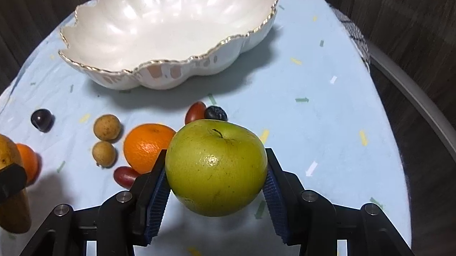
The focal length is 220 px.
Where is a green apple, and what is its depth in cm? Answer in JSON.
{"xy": [215, 162], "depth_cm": 8.2}
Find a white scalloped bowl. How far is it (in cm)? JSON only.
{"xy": [163, 29], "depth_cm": 30.9}
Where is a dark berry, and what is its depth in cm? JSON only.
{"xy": [42, 118], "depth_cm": 19.8}
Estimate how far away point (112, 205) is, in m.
0.068
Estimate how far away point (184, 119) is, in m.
0.207
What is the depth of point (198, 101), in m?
0.209
